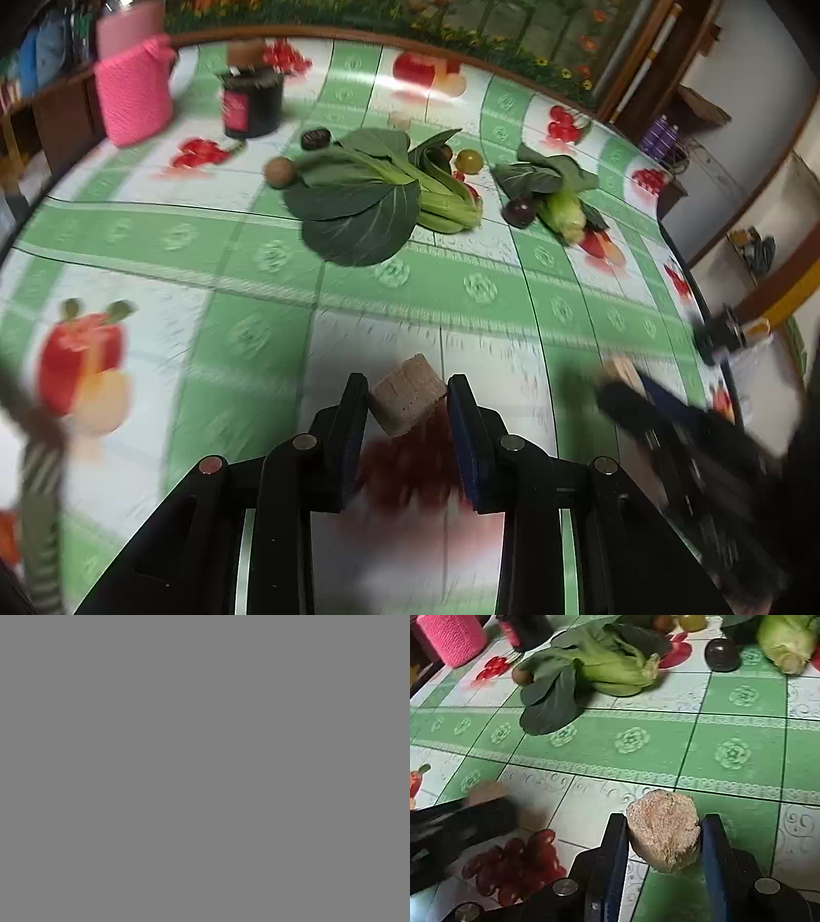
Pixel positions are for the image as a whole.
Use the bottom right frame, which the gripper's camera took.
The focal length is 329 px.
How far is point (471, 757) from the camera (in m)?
0.252
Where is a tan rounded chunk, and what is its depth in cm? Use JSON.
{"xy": [664, 834], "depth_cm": 11.1}
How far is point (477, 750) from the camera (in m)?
0.257
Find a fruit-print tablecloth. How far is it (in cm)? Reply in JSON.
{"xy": [816, 757], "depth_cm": 17.2}
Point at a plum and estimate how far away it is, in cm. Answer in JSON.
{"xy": [722, 655], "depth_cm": 23.5}
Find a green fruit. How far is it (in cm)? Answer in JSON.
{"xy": [691, 618], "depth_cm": 28.6}
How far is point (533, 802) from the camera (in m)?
0.202
